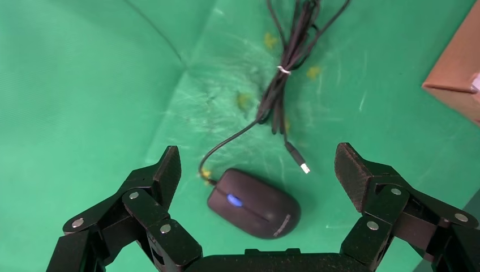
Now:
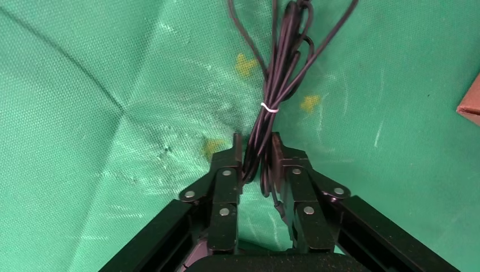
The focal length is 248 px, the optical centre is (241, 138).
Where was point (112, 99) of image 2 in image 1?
[179, 58]
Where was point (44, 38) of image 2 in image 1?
[143, 14]
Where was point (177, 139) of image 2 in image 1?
[220, 91]
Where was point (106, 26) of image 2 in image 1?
[182, 8]
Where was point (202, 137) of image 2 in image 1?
[237, 91]
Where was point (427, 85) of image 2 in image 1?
[400, 65]
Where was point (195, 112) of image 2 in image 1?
[233, 72]
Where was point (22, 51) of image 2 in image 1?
[128, 22]
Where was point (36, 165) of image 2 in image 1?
[124, 101]
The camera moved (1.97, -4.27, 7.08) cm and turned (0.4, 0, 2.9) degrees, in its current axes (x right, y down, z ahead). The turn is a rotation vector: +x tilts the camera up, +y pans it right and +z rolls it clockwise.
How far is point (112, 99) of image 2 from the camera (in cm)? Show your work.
In image 1: (179, 58)
Lens distortion: small
Without the rotation = (179, 58) rotated by (-0.4, 0, -2.9) degrees = (175, 63)
Disparity in x = 175 − 112 = 63 px
Pixels from centre = 175 − 241 = -66 px
Depth = (focal length × move right − pixels from centre × move ahead) / disparity = (248 × 1.97 − (-66) × 7.08) / 63 = (488.56 − (-467.28)) / 63 = 955.84 / 63 = 15.2 cm
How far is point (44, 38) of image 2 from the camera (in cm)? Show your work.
In image 1: (143, 14)
Lens distortion: small
Without the rotation = (143, 14) rotated by (-0.4, 0, -2.9) degrees = (137, 21)
Disparity in x = 137 − 44 = 93 px
Pixels from centre = 137 − 241 = -104 px
Depth = (focal length × move right − pixels from centre × move ahead) / disparity = (248 × 1.97 − (-104) × 7.08) / 93 = (488.56 − (-736.32)) / 93 = 1224.88 / 93 = 13.2 cm
